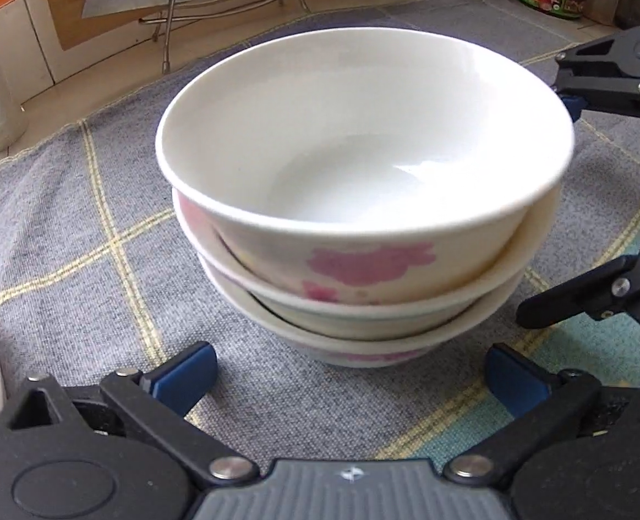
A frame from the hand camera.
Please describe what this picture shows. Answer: A stack of white bowls with pink decoration rests on a grey and teal cloth with yellow lines, with black and blue gripper parts visible at the edges.
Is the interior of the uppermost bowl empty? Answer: Yes, it is empty.
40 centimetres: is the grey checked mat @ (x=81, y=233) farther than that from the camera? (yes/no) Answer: no
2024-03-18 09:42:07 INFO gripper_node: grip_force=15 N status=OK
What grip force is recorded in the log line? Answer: 15 N
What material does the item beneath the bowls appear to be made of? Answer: Woven fabric
